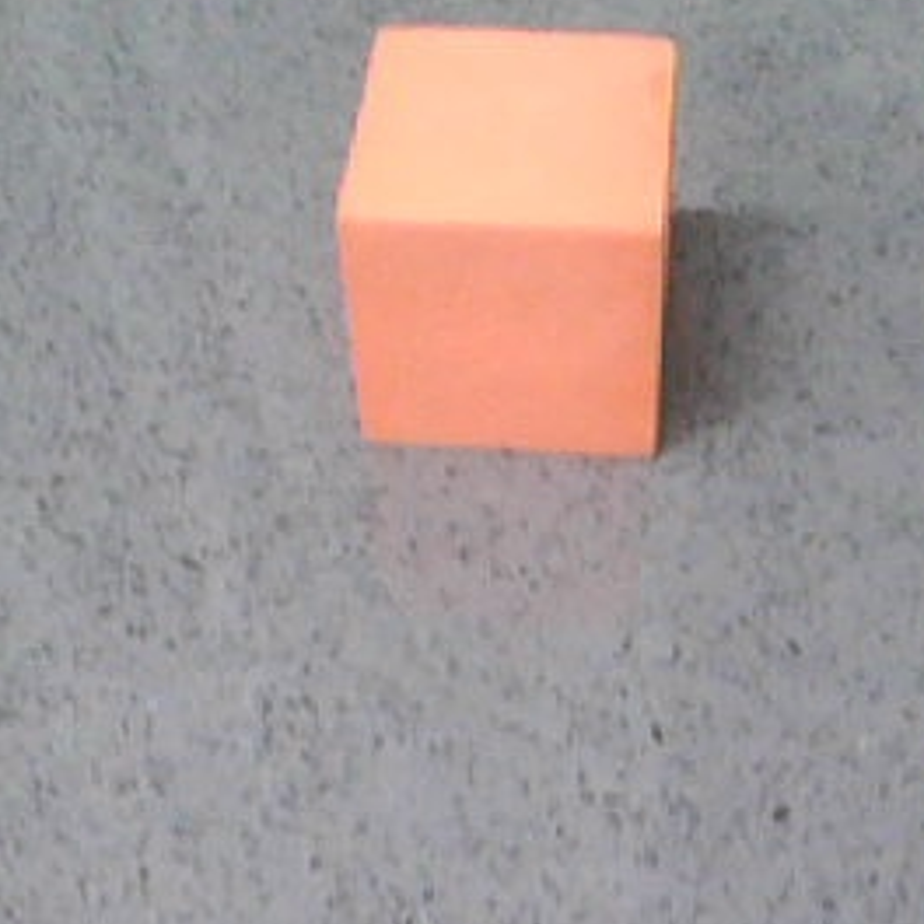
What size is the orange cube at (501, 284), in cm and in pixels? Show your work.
True span ≈ 8.2 cm
Endpoints: (493, 445), (514, 32)
Apparent span = √((514 − 493)² + (445 − 32)²) = 414 px
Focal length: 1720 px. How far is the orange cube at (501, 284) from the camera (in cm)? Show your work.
Depth = focal length × true span ÷ apparent span = 1720 × 8.2 ÷ 414 = 34.1 cm
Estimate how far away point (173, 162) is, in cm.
42.7
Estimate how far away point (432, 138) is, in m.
0.330
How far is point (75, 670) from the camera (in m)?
0.332
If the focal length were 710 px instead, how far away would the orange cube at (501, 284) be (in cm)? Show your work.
Depth = focal length × true span ÷ apparent span = 710 × 8.2 ÷ 414 = 14.1 cm
